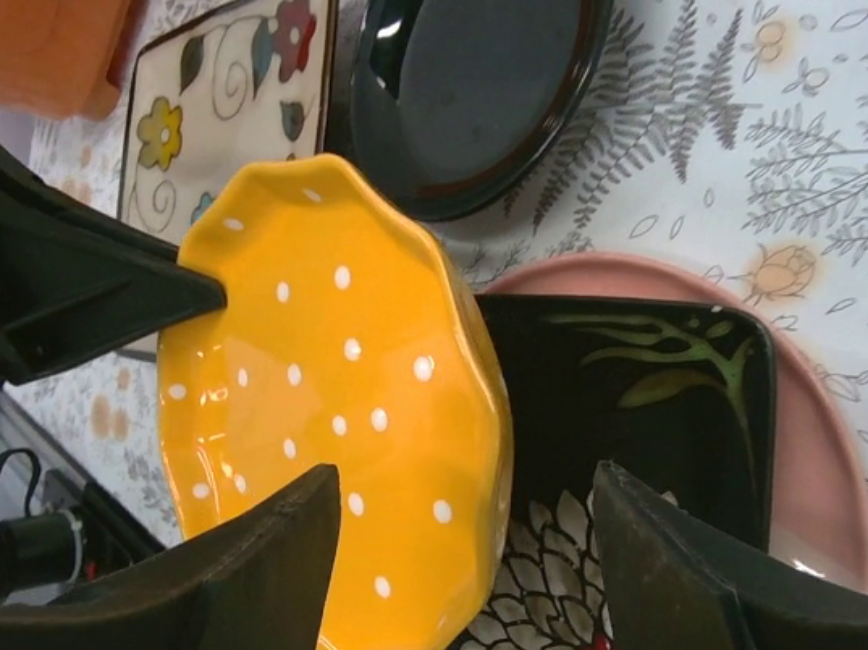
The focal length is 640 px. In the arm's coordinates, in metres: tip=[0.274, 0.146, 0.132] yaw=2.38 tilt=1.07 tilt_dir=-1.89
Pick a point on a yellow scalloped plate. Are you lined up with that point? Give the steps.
Yellow scalloped plate: at (348, 356)
Spot straight below the gripper: (511, 472)
Offset right in the picture ≈ -0.076 m
Offset up in the picture ≈ 0.036 m
Picture right, in the arm's axes = (cos(yaw), sin(yaw)) = (cos(2.38), sin(2.38)) = (-0.724, 0.690)
Picture up, in the arm's axes = (-sin(yaw), cos(yaw)) = (-0.690, -0.724)
Move = offset right × picture right + offset up × picture up = -0.076 × (-0.724, 0.690) + 0.036 × (-0.690, -0.724) = (0.030, -0.079) m
Goal = tip + move = (0.274, 0.146) + (0.030, -0.079) = (0.304, 0.067) m
Length of the move = √(0.030² + (-0.079)²) = 0.085 m
Lined up (within 0.02 m)? 0.085 ≥ 0.02, so no
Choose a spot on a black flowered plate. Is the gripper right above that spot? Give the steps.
Black flowered plate: at (657, 387)
Spot straight below the gripper: (511, 472)
Offset right in the picture ≈ 0.008 m
Offset up in the picture ≈ 0.025 m
Picture right, in the arm's axes = (cos(yaw), sin(yaw)) = (cos(2.38), sin(2.38)) = (-0.724, 0.690)
Picture up, in the arm's axes = (-sin(yaw), cos(yaw)) = (-0.690, -0.724)
Move = offset right × picture right + offset up × picture up = 0.008 × (-0.724, 0.690) + 0.025 × (-0.690, -0.724) = (-0.023, -0.013) m
Goal = tip + move = (0.274, 0.146) + (-0.023, -0.013) = (0.251, 0.133) m
Length of the move = √((-0.023)² + (-0.013)²) = 0.026 m
Lined up (within 0.02 m)? 0.026 ≥ 0.02, so no
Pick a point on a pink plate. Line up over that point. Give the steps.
Pink plate: at (821, 526)
Spot straight below the gripper: (511, 472)
Offset right in the picture ≈ 0.055 m
Offset up in the picture ≈ -0.020 m
Picture right, in the arm's axes = (cos(yaw), sin(yaw)) = (cos(2.38), sin(2.38)) = (-0.724, 0.690)
Picture up, in the arm's axes = (-sin(yaw), cos(yaw)) = (-0.690, -0.724)
Move = offset right × picture right + offset up × picture up = 0.055 × (-0.724, 0.690) + (-0.020) × (-0.690, -0.724) = (-0.026, 0.052) m
Goal = tip + move = (0.274, 0.146) + (-0.026, 0.052) = (0.248, 0.198) m
Length of the move = √((-0.026)² + 0.052²) = 0.058 m
Lined up before moving (within 0.02 m)? 0.058 ≥ 0.02, so no
